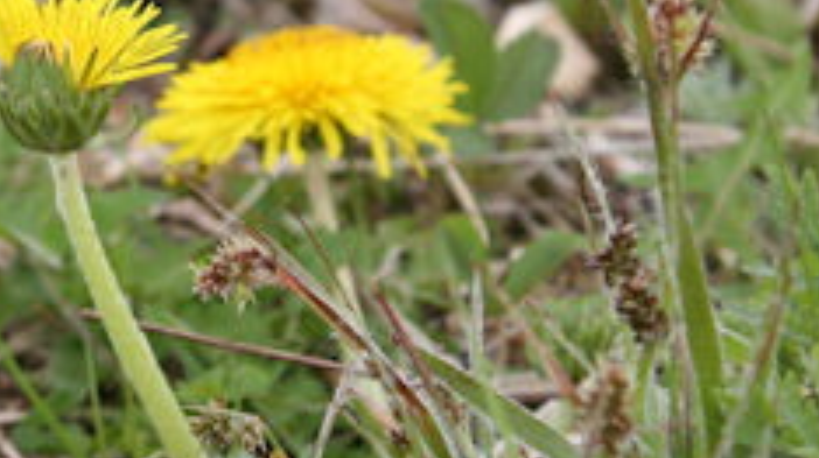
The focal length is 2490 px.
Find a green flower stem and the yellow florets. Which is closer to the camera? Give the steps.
Green flower stem: at (677, 215), depth ~ 28.9 cm
Yellow florets: at (309, 99), depth ~ 35.9 cm
Compare the depths: 28.9 < 35.9
Closer to the camera: green flower stem
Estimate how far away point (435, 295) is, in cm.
40.1
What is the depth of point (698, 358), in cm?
29.9
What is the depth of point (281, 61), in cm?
36.3
